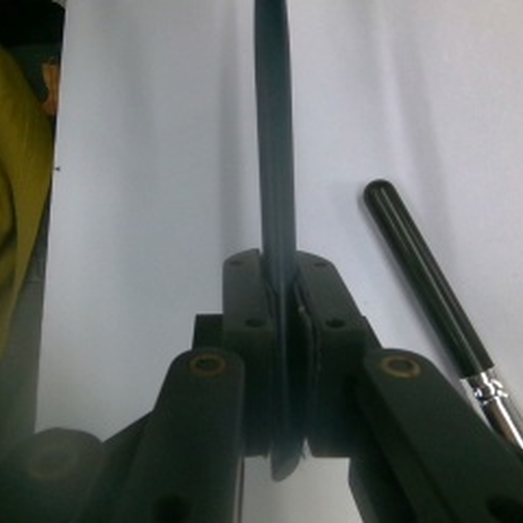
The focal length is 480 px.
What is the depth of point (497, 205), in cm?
17.0
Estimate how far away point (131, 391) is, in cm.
18.2
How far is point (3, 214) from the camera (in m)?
0.27
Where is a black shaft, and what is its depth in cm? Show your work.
Position in the image: (434, 290)
Endpoints: (373, 184), (478, 372)
Apparent span = √((478 − 373)² + (372 − 184)²) = 215 px
Physical span ≈ 7.2 cm
Distance from the camera = focal length × physical span ÷ apparent span = 480 × 7.2 ÷ 215 = 16.1 cm
